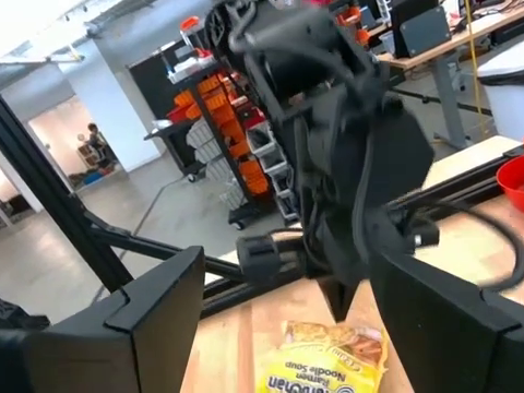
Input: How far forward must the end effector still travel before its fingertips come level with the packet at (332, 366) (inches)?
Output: 8.8 inches
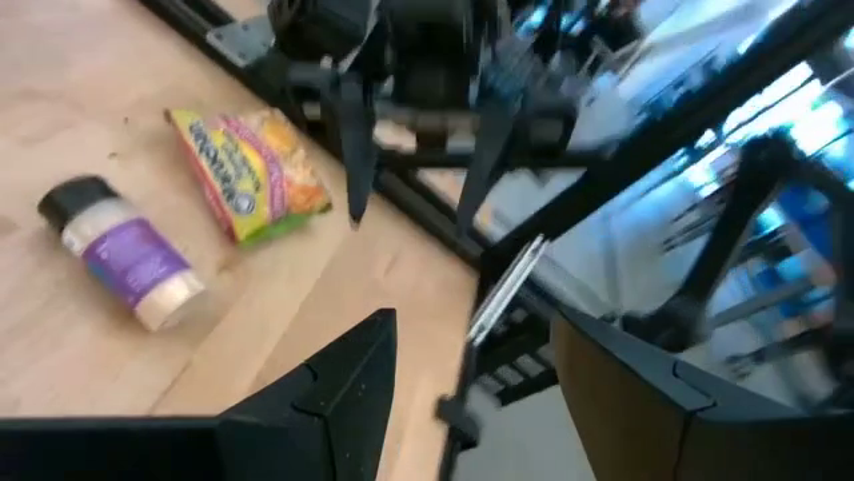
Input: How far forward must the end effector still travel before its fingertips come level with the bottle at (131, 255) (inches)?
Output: 6.5 inches
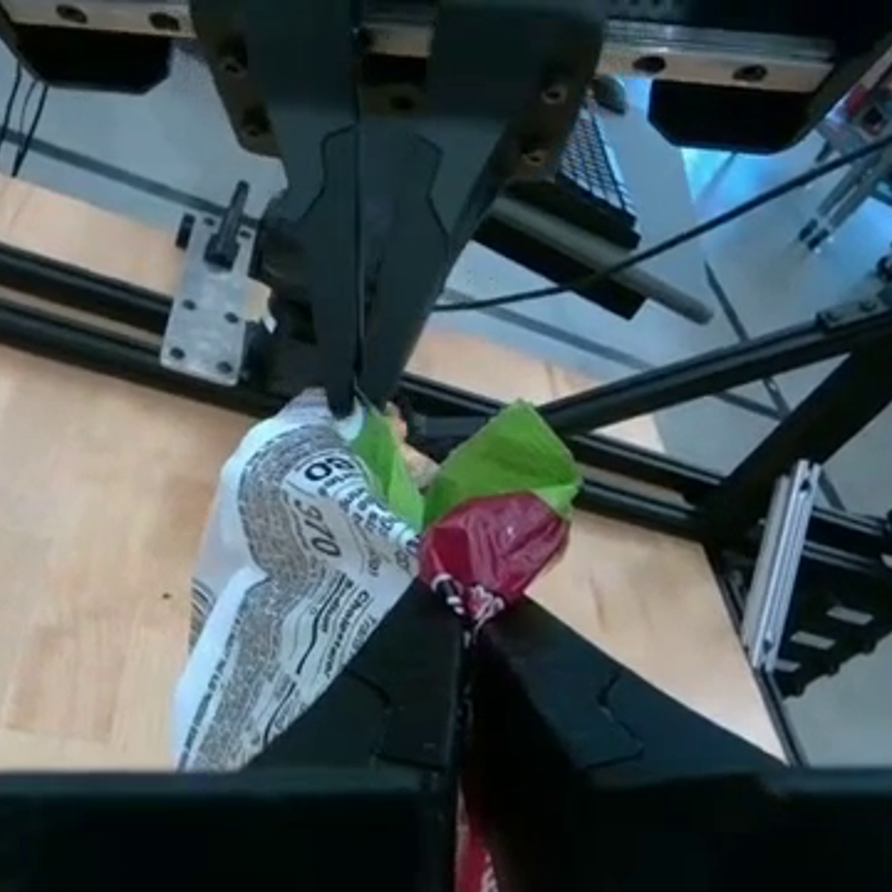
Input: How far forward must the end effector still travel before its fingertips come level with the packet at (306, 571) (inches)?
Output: 0.7 inches
